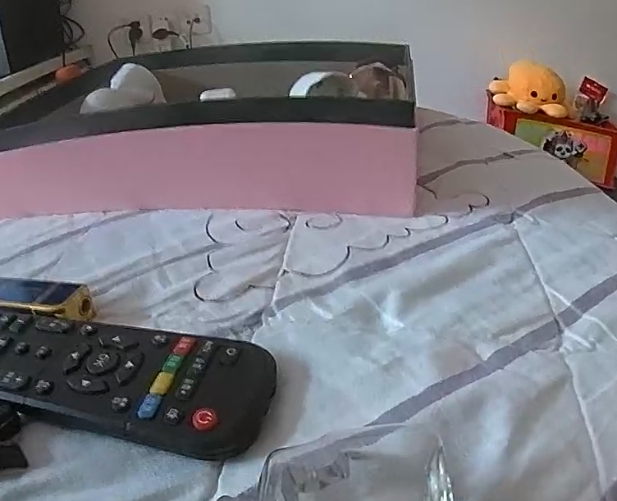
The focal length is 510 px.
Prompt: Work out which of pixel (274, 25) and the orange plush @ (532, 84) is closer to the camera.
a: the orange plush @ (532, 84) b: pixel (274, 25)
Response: a: the orange plush @ (532, 84)

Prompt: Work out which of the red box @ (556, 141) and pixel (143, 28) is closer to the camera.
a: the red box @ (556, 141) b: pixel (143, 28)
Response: a: the red box @ (556, 141)

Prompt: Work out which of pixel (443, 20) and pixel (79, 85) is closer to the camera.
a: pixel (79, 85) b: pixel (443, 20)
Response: a: pixel (79, 85)

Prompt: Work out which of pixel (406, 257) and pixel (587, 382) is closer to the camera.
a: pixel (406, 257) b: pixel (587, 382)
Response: b: pixel (587, 382)

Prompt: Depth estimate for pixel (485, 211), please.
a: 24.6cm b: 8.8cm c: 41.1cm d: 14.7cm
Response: a: 24.6cm

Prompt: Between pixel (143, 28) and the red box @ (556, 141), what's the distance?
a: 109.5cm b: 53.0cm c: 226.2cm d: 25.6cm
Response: a: 109.5cm

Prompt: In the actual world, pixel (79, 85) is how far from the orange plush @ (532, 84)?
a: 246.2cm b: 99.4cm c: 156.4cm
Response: b: 99.4cm

